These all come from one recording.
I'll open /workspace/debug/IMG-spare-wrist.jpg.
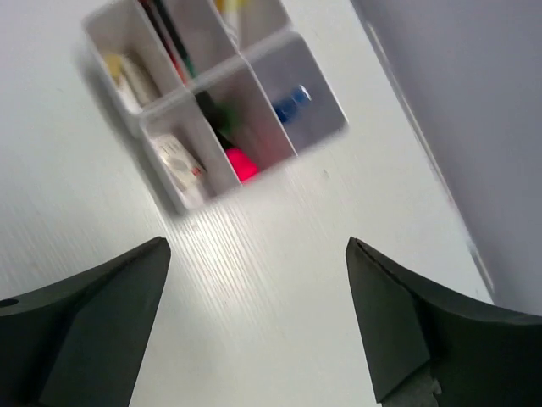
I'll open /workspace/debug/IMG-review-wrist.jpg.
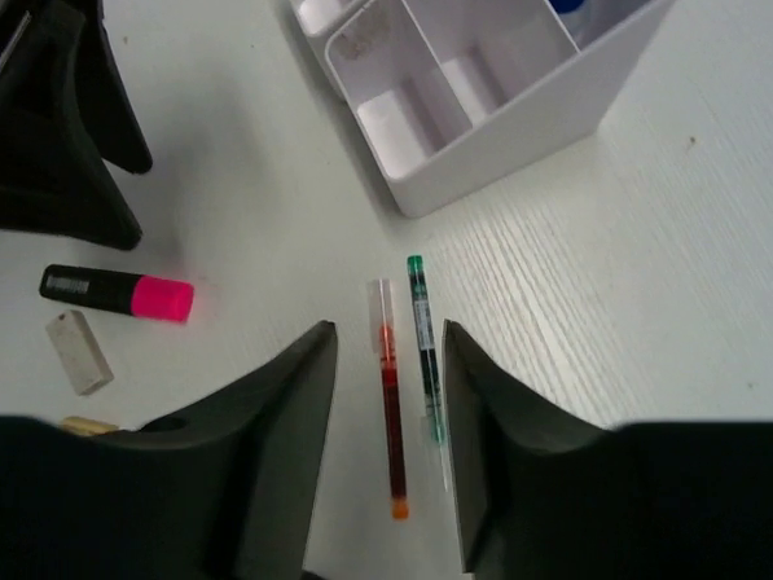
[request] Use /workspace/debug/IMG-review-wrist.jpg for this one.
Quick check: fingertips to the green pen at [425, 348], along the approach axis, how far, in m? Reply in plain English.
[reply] Looking down the gripper's axis, the fingertips are behind the green pen at [425, 348] by 0.078m.
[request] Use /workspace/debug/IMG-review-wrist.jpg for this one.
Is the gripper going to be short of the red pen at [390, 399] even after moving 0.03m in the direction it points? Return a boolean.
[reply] true
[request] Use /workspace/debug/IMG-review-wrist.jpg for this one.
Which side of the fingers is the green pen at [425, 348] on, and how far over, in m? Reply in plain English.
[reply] The TCP must translate sideways to align with the green pen at [425, 348], by 0.014m to the right.
